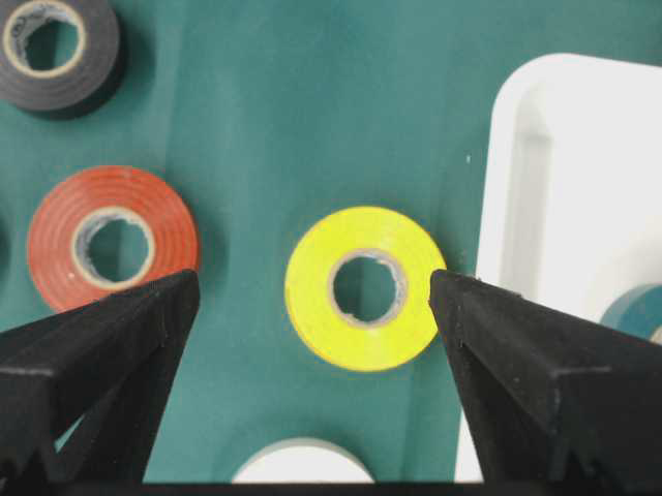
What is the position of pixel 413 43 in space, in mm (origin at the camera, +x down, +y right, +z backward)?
(-101, 41, -318)

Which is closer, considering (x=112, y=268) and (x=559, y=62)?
(x=559, y=62)

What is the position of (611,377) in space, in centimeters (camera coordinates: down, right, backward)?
(1.5, 3.6, -8.4)

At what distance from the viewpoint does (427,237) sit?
299mm

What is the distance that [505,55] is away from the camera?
0.32m

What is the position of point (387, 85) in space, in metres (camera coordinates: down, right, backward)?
(-0.081, 0.028, -0.316)

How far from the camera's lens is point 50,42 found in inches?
12.19

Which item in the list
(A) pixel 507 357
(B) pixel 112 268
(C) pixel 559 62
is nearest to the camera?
(A) pixel 507 357

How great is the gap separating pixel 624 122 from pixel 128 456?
0.27 metres

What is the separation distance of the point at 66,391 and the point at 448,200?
0.25m

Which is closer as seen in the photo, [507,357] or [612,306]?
[507,357]

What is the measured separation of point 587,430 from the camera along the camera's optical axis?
78mm

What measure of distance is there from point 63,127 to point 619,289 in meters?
0.27

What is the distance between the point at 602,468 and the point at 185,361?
251mm

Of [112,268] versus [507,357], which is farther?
[112,268]

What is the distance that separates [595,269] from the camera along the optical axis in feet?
1.05

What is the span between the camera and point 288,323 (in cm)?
31.1

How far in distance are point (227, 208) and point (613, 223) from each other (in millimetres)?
184

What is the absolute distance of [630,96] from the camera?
0.29 metres

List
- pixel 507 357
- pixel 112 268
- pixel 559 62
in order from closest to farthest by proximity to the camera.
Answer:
1. pixel 507 357
2. pixel 559 62
3. pixel 112 268

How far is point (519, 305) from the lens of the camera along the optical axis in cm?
11.5

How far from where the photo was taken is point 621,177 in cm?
32.1

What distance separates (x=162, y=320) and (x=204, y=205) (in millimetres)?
189
